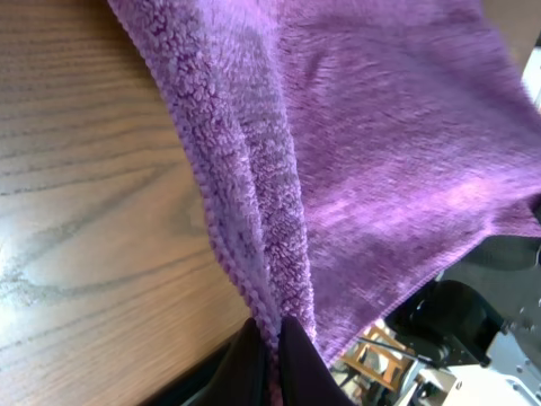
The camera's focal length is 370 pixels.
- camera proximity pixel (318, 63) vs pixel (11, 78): Pixel (11, 78)
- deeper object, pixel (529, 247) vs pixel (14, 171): Pixel (529, 247)
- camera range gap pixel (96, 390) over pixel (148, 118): 58 mm
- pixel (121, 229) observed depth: 210 mm
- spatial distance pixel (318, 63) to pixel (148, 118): 100 mm
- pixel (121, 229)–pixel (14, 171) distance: 65 mm
